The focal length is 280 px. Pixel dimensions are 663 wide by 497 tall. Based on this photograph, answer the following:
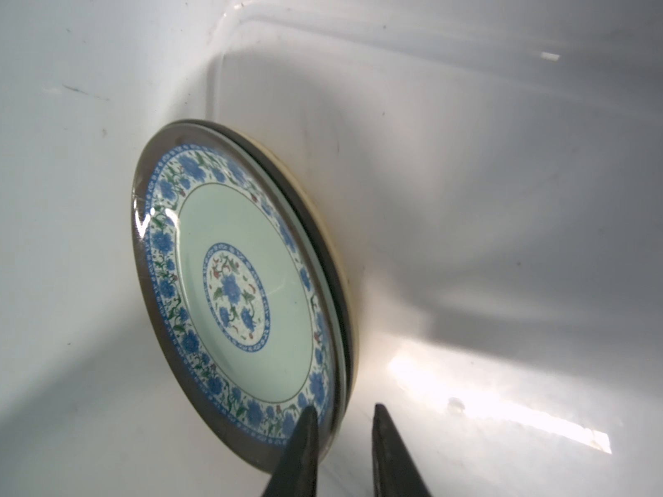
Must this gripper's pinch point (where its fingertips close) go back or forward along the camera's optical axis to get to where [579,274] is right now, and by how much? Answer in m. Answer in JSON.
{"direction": "back", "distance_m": 0.020}

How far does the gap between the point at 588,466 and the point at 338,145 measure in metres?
0.125

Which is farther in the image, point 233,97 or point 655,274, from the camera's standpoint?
point 233,97

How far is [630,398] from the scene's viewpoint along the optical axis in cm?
7.1

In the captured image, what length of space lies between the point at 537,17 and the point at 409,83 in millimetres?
31

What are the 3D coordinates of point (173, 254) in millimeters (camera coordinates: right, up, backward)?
(-88, -3, -160)

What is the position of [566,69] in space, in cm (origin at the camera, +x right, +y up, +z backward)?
(5.4, 3.9, -6.4)

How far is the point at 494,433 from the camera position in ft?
0.313

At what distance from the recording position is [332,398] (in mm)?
103

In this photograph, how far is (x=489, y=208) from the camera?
0.080 m

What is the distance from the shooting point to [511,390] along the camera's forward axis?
0.089m

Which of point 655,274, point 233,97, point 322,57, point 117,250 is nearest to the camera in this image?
point 655,274

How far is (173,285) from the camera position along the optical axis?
165 millimetres

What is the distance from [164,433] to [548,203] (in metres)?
0.233

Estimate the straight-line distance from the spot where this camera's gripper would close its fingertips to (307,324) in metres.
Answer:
0.034

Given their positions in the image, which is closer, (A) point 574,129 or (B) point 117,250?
(A) point 574,129

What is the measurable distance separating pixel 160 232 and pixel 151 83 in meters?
0.069

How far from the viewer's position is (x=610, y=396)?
74 mm

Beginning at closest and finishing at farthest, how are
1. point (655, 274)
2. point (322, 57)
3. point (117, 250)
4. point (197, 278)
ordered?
point (655, 274)
point (322, 57)
point (197, 278)
point (117, 250)

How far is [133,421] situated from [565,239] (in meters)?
0.242

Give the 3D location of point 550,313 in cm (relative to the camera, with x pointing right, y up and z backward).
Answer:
(6.3, -1.8, -7.8)

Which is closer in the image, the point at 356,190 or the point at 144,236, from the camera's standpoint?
the point at 356,190

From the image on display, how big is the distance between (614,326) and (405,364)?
0.065 m

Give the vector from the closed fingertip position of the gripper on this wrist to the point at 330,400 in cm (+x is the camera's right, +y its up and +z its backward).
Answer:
(-0.2, 0.0, -1.3)

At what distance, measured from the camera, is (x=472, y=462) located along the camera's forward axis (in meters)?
0.103

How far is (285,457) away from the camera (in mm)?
70

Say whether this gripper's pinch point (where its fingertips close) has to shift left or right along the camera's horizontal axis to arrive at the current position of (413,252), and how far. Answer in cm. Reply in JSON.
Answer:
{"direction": "right", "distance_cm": 2.7}
